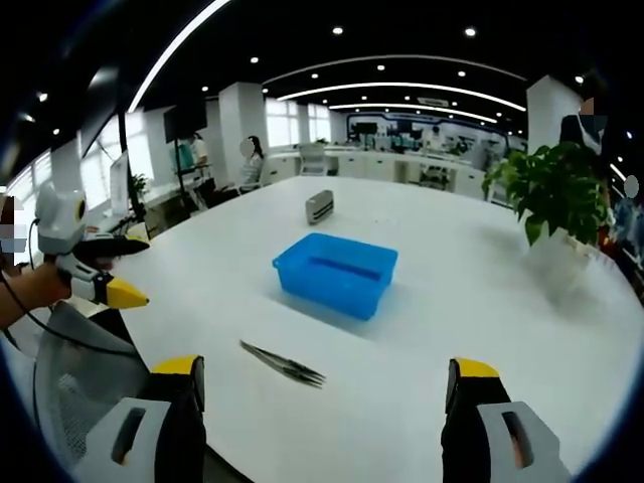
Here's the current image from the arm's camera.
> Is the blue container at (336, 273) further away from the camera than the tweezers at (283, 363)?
Yep
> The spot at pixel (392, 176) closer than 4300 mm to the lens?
Yep
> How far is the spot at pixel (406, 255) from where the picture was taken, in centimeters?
42.2 cm
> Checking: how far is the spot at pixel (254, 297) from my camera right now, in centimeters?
33.2 cm
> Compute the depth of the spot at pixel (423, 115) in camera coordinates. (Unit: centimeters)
426.6 cm
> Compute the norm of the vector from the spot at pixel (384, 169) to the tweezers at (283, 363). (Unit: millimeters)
2694 mm
